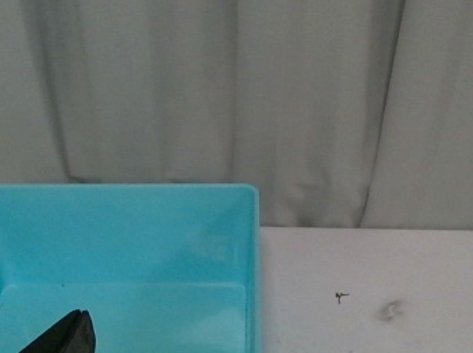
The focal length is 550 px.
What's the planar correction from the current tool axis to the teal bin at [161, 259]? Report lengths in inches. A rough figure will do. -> 4 in to the left, 9 in down
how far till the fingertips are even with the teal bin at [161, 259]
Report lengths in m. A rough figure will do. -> 0.32 m
